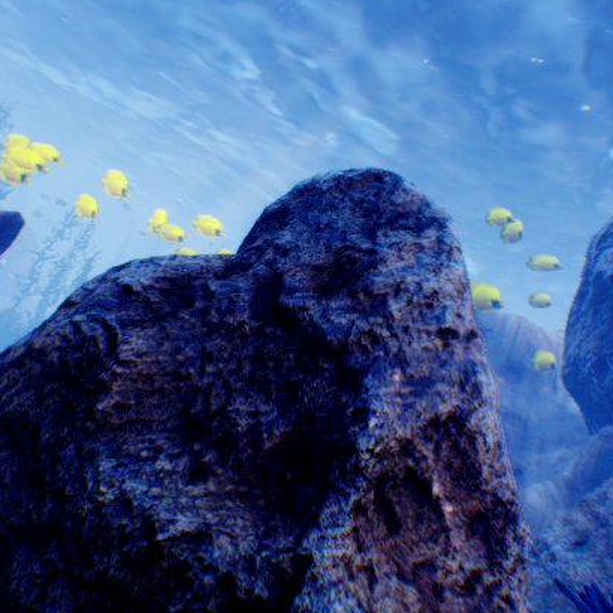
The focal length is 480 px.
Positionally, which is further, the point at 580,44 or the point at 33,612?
the point at 580,44

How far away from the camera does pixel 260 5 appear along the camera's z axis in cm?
1310

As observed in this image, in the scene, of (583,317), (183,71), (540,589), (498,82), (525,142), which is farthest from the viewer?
(183,71)

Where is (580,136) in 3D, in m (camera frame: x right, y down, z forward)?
(8.02, -5.00, 13.42)

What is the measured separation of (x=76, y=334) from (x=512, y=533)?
1712 millimetres

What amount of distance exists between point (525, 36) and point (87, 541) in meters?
12.9

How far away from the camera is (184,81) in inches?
797

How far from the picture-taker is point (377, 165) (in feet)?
68.7

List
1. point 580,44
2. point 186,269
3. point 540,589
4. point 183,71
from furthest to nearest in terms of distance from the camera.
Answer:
point 183,71 > point 580,44 > point 540,589 > point 186,269

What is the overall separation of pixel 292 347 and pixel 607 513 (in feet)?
11.8

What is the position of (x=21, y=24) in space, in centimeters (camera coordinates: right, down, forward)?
(-1339, -1329, 2111)

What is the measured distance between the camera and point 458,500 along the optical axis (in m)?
1.78

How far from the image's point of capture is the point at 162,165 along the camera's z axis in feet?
121

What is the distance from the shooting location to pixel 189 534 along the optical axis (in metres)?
1.43

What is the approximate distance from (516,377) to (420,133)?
1044 cm

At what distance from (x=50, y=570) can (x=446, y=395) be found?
1.39 meters

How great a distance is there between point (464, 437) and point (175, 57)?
67.3 ft

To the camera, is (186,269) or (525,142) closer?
(186,269)

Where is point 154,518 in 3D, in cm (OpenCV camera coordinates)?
(-44, 59, 146)

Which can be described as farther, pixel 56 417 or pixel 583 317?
pixel 583 317

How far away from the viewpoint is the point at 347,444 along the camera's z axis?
1.58m

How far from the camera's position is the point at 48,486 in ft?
5.34

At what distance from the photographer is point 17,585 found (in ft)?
5.23
